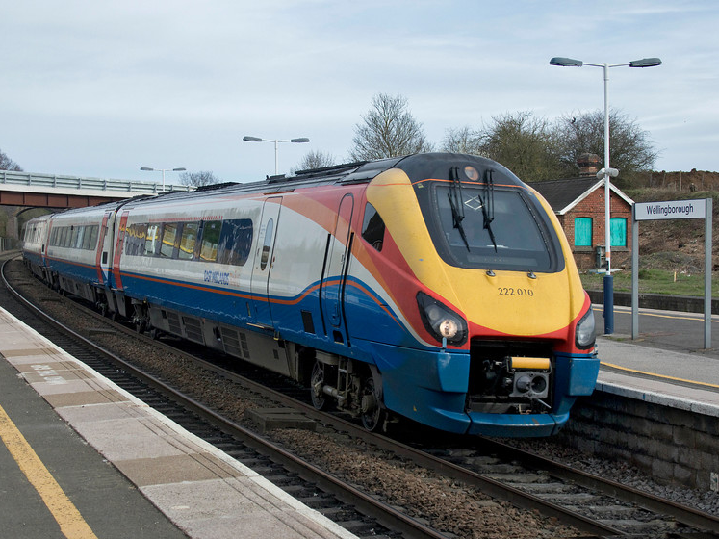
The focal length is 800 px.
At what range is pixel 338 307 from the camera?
8.54m

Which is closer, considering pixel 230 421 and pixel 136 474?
pixel 136 474

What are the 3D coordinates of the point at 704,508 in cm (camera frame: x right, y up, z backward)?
(299, -207, -696)

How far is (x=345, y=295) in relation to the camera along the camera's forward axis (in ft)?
27.7

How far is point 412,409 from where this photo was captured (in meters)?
7.52

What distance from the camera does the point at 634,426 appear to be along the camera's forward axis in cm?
812

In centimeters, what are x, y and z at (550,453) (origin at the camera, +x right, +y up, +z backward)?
(210, -203, -882)

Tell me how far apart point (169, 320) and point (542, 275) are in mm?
9534

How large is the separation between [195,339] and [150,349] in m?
2.09

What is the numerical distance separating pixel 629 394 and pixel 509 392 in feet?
4.91

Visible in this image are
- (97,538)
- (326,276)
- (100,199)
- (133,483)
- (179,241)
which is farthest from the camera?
(100,199)

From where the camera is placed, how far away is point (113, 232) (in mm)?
19567

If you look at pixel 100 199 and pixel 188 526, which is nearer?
pixel 188 526

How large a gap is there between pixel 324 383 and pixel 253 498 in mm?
3941

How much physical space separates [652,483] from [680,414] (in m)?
0.76

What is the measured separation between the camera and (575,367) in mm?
7583

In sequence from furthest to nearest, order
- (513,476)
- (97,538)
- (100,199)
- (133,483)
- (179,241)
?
(100,199)
(179,241)
(513,476)
(133,483)
(97,538)

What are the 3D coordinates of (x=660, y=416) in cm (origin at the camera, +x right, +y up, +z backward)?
(293, -143, -781)

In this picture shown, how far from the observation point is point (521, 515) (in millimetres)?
6348

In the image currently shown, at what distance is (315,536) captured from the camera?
16.5 feet

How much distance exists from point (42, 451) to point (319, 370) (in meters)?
3.58

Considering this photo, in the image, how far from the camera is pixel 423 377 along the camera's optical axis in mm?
7240

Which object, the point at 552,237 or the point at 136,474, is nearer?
the point at 136,474
